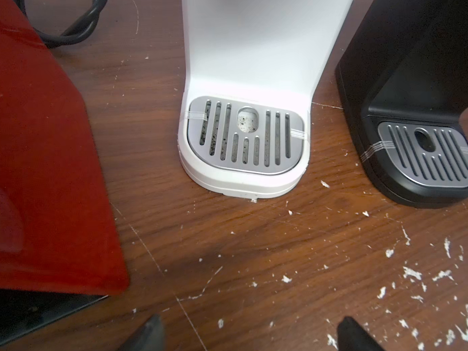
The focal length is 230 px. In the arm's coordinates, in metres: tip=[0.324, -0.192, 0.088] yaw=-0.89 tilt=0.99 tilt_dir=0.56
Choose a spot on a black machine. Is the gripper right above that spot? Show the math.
Black machine: at (449, 61)
Going straight down, the gripper lands at: (229, 315)
Offset right in the image ~ 0.172 m
Offset up in the image ~ 0.177 m
Image right, in the arm's axes = (cos(yaw), sin(yaw)) = (cos(-0.89), sin(-0.89)) = (0.629, -0.777)
Image up, in the arm's axes = (-sin(yaw), cos(yaw)) = (0.777, 0.629)
Move = offset right * image right + offset up * image up = 0.172 * (0.629, -0.777) + 0.177 * (0.777, 0.629) = (0.246, -0.022) m
Target = tip + move = (0.324, -0.192) + (0.246, -0.022) = (0.570, -0.214) m
Distance to move = sqrt(0.246**2 + (-0.022)**2) = 0.247 m
Lined up (within 0.02 m)? 0.247 >= 0.02, so no
